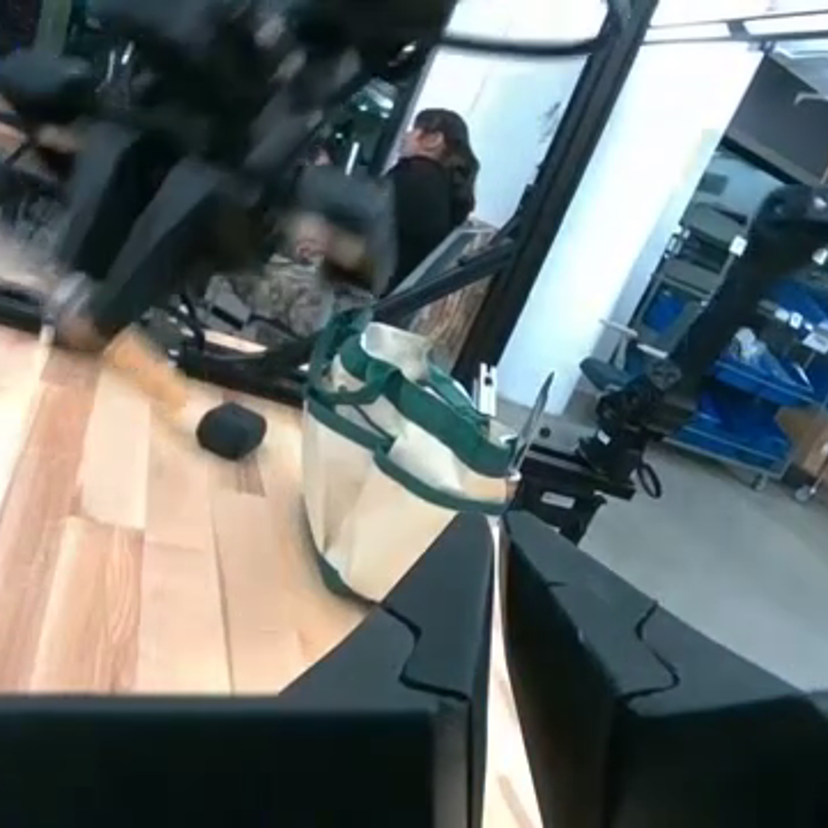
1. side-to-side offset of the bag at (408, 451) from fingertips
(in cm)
left 2.4 cm
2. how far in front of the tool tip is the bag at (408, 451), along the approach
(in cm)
30.0 cm
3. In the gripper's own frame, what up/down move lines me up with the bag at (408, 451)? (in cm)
down 10.8 cm
